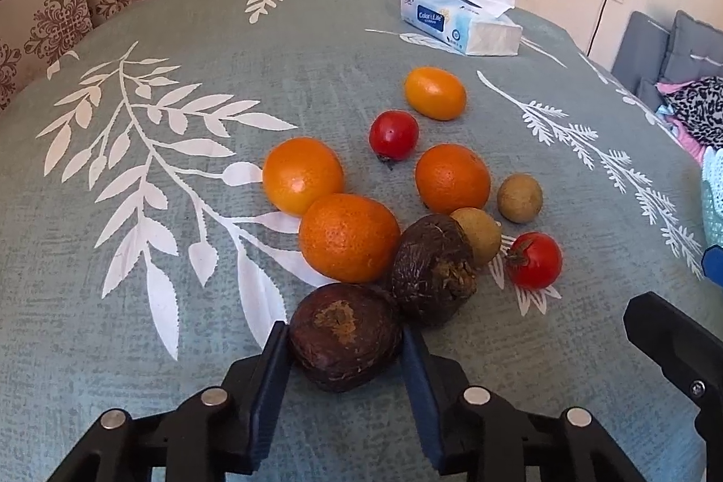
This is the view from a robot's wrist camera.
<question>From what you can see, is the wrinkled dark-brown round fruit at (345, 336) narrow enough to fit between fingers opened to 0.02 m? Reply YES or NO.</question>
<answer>NO.</answer>
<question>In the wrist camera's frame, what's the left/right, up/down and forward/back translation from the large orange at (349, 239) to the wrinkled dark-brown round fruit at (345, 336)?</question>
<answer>Left by 0.002 m / down by 0.031 m / back by 0.014 m.</answer>
